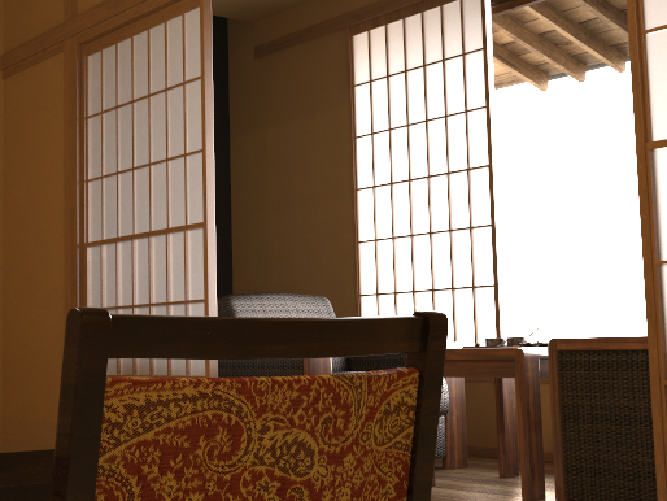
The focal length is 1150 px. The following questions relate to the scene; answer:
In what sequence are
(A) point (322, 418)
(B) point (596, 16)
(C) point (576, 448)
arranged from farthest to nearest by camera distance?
1. (B) point (596, 16)
2. (C) point (576, 448)
3. (A) point (322, 418)

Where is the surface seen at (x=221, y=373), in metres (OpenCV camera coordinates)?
(-0.48, 0.52, 4.88)

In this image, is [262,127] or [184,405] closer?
[184,405]

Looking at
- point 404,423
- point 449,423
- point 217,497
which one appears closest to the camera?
point 217,497

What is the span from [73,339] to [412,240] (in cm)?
495

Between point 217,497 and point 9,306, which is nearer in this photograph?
point 217,497

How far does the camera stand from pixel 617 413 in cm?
342

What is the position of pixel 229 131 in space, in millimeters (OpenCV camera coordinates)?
(-654, -744, 7170)

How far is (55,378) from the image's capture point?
5.28 metres

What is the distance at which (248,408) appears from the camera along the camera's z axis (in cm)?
114

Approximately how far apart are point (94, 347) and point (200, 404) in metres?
0.13

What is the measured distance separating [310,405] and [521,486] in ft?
10.7

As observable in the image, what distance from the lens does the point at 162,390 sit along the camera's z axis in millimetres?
1091

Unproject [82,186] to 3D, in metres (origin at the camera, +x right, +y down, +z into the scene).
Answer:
(-1.15, -0.29, 5.18)

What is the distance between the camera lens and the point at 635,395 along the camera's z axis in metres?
3.38

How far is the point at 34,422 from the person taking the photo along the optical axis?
250cm

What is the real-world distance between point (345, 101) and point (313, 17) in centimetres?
58

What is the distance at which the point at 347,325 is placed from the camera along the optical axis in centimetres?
122

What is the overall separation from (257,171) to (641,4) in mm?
4117

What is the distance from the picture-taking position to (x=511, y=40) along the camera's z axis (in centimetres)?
717

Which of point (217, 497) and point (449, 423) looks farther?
point (449, 423)

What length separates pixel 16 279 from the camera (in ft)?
18.5

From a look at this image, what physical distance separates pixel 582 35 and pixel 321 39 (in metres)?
1.54
